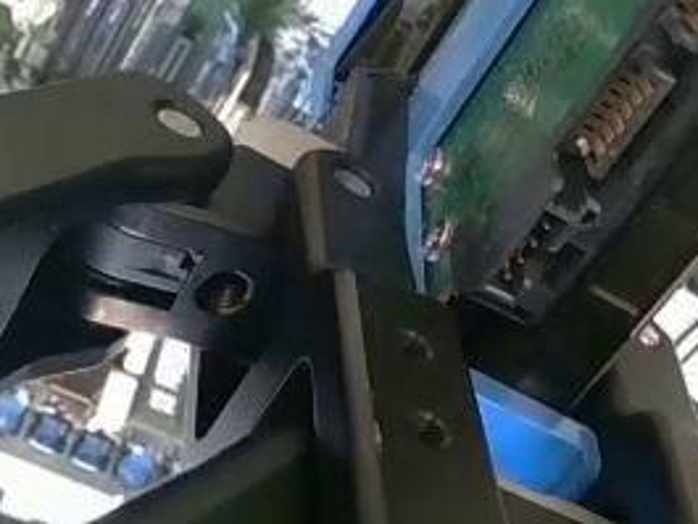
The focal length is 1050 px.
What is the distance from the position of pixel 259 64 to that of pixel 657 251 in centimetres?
41.1

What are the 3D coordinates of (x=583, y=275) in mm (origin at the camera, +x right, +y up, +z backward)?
(25, -1, -111)

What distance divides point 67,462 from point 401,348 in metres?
0.41

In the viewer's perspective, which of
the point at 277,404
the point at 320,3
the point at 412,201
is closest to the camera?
the point at 277,404

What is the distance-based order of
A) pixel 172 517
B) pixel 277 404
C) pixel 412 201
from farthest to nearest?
pixel 412 201 > pixel 277 404 > pixel 172 517

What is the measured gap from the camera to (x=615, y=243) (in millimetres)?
109

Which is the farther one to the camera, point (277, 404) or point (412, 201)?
point (412, 201)

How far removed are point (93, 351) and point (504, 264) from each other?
4.4 cm

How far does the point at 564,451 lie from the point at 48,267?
0.06m

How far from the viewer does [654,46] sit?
0.10 meters

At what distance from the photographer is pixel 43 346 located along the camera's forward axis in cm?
10.7

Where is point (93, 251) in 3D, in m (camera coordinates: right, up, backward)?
(-0.025, 0.001, -0.105)

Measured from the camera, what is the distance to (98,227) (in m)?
0.10

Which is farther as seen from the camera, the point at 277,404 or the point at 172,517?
the point at 277,404

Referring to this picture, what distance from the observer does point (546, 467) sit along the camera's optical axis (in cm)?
10.9

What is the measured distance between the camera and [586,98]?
4.21 inches

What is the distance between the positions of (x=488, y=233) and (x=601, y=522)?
34 millimetres

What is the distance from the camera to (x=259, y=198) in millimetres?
114

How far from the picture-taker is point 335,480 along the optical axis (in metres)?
0.08

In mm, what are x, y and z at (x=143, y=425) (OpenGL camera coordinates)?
(-93, -74, -488)

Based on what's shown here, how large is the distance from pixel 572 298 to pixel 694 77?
27 millimetres

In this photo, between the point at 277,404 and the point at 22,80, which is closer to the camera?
the point at 277,404

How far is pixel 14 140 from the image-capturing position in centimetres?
9.4
